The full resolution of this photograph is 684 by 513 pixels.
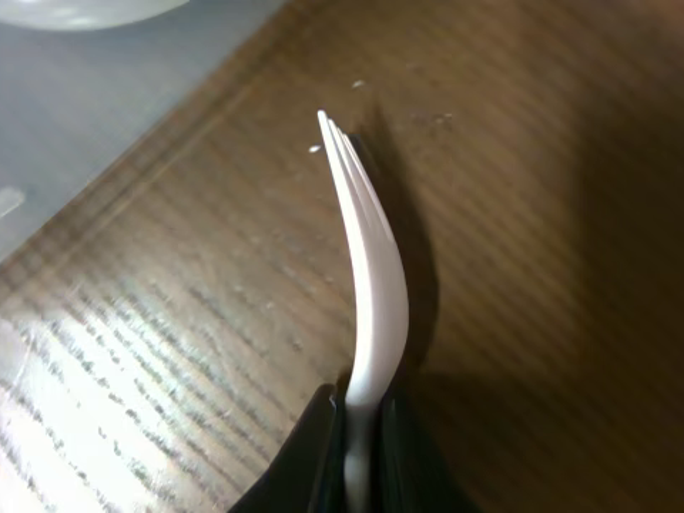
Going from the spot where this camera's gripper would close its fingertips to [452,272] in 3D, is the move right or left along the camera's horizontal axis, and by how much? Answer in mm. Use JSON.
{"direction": "right", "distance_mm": 21}

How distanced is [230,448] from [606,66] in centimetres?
11.7

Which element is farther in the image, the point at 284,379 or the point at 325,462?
the point at 284,379

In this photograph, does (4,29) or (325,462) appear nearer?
(325,462)

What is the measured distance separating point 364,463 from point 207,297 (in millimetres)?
48

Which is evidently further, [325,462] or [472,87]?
[472,87]

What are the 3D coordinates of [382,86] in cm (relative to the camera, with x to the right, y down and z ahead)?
(0.9, -3.7, 10.0)

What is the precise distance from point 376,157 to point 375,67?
0.78 inches

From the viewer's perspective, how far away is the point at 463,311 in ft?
0.324

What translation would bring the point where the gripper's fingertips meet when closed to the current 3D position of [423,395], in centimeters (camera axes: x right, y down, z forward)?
(1.5, -0.5, 0.4)

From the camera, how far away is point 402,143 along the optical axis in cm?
10.0

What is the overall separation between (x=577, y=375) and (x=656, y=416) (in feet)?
0.063

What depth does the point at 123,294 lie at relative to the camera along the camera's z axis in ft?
0.334

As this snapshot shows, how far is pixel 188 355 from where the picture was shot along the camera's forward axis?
0.332ft

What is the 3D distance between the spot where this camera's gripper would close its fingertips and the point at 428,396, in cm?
1.7

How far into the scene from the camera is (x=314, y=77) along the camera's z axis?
0.332 feet

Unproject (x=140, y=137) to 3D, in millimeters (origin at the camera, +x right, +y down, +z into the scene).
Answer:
(-44, -26, 102)

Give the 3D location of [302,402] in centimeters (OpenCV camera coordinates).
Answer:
(-0.8, 3.1, 10.0)

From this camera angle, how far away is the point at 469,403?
98mm

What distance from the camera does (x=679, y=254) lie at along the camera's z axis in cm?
9.7

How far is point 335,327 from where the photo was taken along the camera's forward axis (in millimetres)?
100

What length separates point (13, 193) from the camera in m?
0.103

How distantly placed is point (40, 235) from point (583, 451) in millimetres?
127
